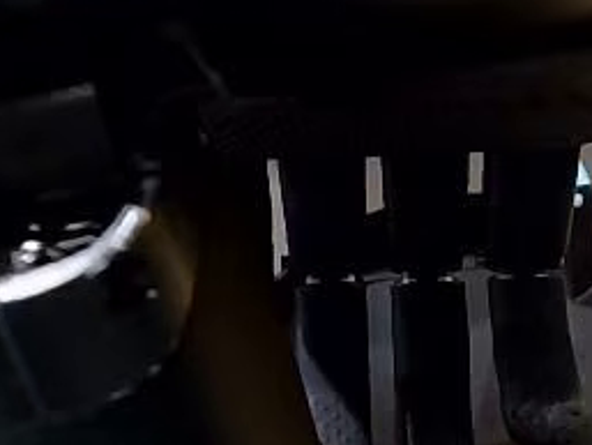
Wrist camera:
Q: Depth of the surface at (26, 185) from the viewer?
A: I'd estimate 2.5 in.
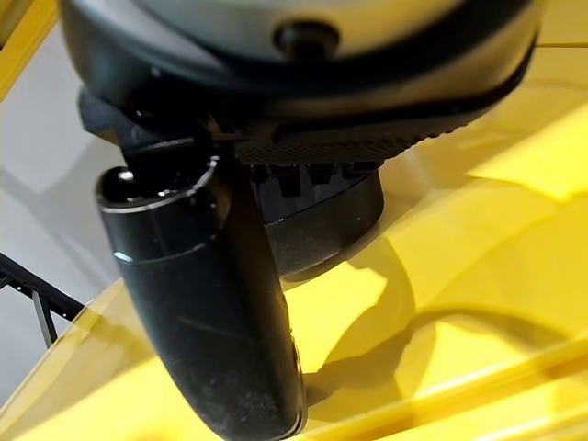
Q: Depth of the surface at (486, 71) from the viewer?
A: I'd estimate 1.9 in.
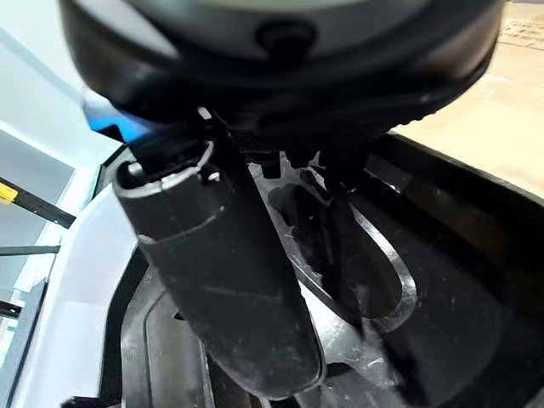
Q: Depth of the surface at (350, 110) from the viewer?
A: I'd estimate 2.4 in.
